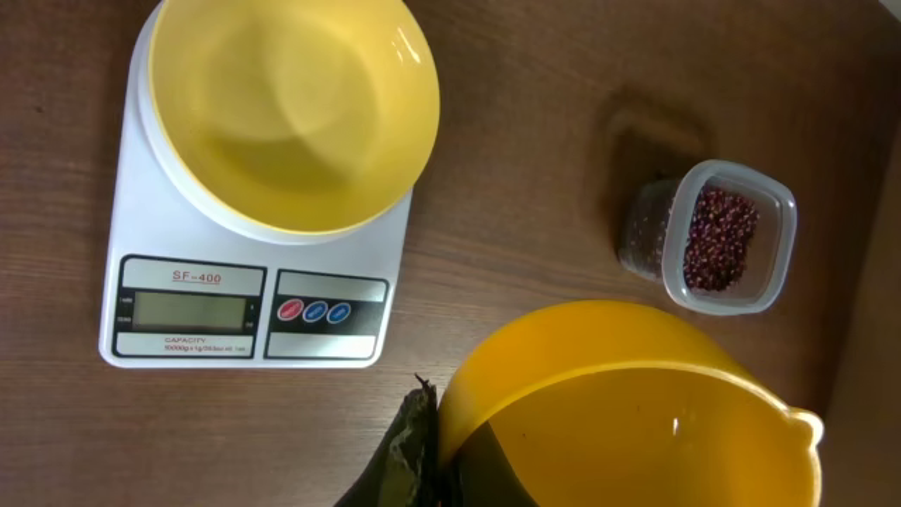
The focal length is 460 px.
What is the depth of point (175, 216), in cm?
22.9
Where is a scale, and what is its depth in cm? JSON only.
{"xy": [223, 300], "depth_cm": 24.9}
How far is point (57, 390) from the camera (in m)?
0.236
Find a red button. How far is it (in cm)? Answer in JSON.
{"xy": [292, 307], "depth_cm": 26.7}
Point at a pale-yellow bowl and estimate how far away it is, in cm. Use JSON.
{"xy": [296, 79], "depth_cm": 23.0}
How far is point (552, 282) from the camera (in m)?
0.383
